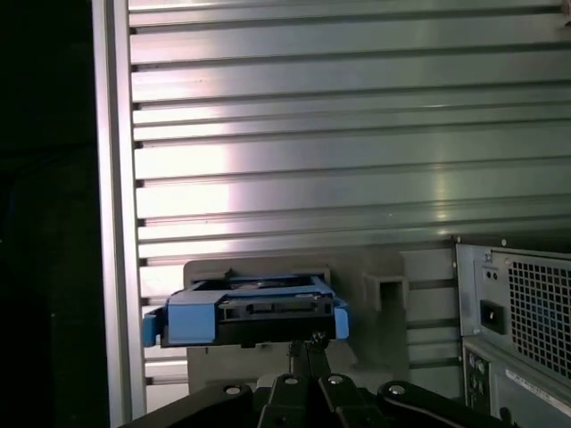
Prompt: Depth reading at the spot at pixel (x=95, y=45)? Round it.
Response: 14 in

Prompt: Which sits further from the lens, the spot at pixel (x=482, y=399) or the spot at pixel (x=90, y=136)?
Response: the spot at pixel (x=90, y=136)

Prompt: For this photo, is the spot at pixel (x=37, y=182) or the spot at pixel (x=529, y=37) closer to the camera?
Response: the spot at pixel (x=529, y=37)

Prompt: If you measured straight from the spot at pixel (x=277, y=68) to the spot at pixel (x=482, y=399) with a ruler, what would you get? Round it.
Response: 15 in

Prompt: Give me the range from the camera to the spot at pixel (x=277, y=68). Round it.
Response: 14 in

Prompt: Along the viewing direction, how far away is the spot at pixel (x=542, y=135)? Round it.
Response: 14 in

Prompt: Give me the direct distance from the spot at pixel (x=529, y=37) to the spot at pixel (x=95, y=45). Round it.
Response: 18 in

